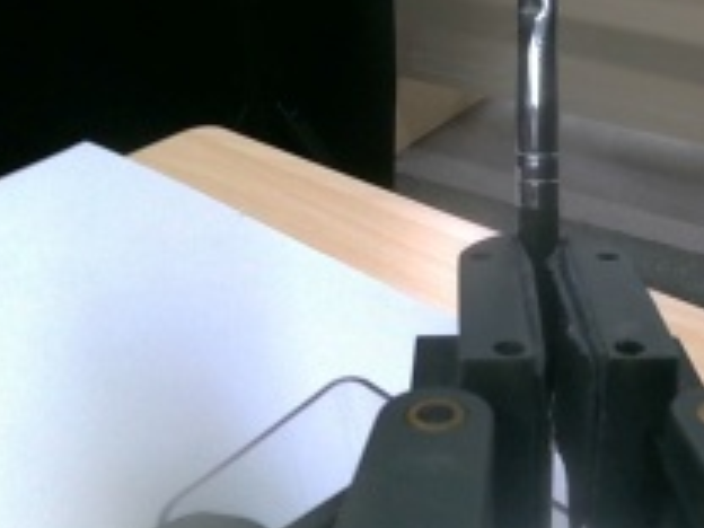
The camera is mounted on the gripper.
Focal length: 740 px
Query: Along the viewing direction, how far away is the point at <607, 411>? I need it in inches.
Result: 2.9
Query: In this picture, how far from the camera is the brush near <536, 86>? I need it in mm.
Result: 105
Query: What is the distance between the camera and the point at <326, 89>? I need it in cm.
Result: 132.4
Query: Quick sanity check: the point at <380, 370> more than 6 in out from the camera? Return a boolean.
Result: True
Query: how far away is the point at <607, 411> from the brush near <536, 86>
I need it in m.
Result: 0.053
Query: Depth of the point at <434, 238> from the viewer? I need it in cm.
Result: 47.1
